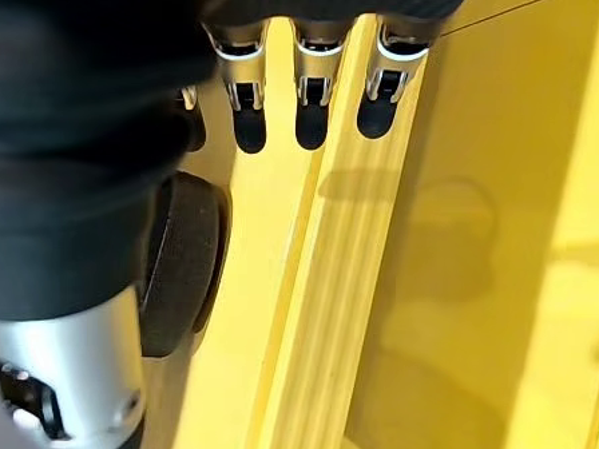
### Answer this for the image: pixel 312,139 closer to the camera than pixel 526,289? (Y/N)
Y

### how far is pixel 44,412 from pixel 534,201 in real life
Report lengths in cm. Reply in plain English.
The straight-line distance between pixel 534,201 and pixel 44,412 is 44.6cm.

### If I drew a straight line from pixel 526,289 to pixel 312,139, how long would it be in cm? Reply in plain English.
The Euclidean distance from pixel 526,289 to pixel 312,139 measures 35.5cm.

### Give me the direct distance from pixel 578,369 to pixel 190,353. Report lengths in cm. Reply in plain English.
The vector from pixel 578,369 to pixel 190,353 has a length of 32.5cm.

